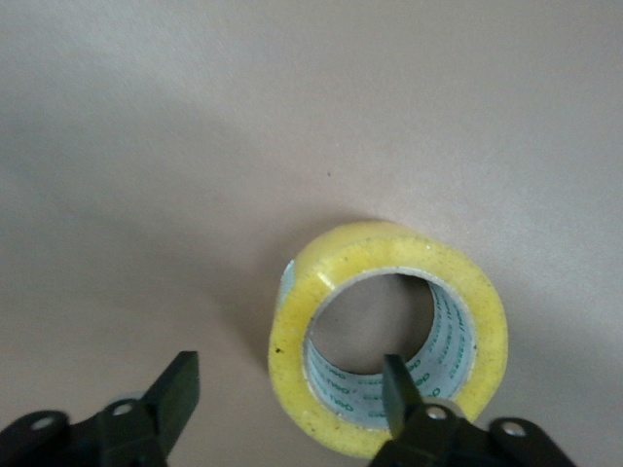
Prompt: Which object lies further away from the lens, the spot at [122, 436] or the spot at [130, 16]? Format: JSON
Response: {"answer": "spot at [130, 16]"}

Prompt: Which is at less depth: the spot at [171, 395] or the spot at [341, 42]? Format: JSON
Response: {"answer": "spot at [171, 395]"}

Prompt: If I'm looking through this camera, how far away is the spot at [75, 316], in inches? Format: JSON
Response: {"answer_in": 8}

